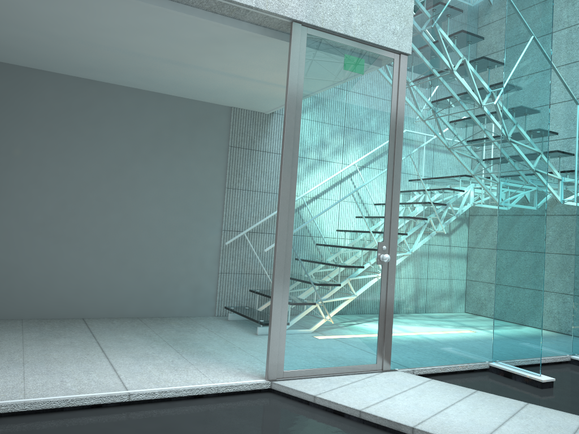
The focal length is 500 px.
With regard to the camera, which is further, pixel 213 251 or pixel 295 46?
pixel 213 251

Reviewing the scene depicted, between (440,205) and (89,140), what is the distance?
2.89 meters

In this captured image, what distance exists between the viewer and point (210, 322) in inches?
171

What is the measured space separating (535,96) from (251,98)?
2.28 m

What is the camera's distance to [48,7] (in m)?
2.85

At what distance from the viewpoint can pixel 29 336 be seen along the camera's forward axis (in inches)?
134

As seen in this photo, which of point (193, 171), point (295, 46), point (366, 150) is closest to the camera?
point (295, 46)

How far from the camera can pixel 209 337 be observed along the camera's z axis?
12.4 feet

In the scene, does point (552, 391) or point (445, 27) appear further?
point (445, 27)

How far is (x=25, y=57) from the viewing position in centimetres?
378

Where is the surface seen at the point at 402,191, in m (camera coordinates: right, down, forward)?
(0.74, -0.05, 3.26)

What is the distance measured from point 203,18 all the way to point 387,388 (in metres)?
2.32

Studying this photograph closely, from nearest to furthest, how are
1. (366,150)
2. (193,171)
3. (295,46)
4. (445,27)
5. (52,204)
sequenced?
(295,46) < (366,150) < (445,27) < (52,204) < (193,171)

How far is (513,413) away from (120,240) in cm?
323

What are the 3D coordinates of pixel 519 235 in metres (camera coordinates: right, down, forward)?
(1.61, 0.25, 3.51)

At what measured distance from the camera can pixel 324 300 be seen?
2.96m

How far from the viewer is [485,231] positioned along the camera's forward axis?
3.62 metres

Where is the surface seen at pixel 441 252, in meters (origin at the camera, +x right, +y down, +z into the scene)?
(1.03, 0.36, 3.41)

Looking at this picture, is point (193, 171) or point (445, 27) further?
point (193, 171)

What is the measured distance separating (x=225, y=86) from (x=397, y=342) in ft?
7.97

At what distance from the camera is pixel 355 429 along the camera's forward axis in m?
2.30

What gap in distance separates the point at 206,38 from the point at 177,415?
2.18 metres

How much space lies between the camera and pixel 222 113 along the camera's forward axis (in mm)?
4794
